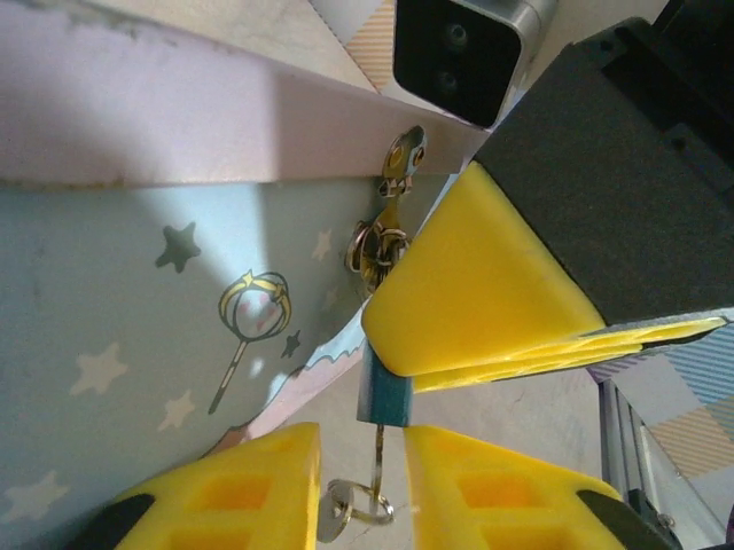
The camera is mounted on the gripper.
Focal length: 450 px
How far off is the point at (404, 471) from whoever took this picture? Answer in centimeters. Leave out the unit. 22.8
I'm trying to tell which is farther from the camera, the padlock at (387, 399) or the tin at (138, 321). padlock
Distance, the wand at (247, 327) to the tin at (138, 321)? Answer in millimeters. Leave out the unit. 21
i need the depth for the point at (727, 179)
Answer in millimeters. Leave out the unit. 75
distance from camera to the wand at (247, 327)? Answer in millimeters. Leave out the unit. 75
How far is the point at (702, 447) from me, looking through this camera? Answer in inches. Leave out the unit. 23.8
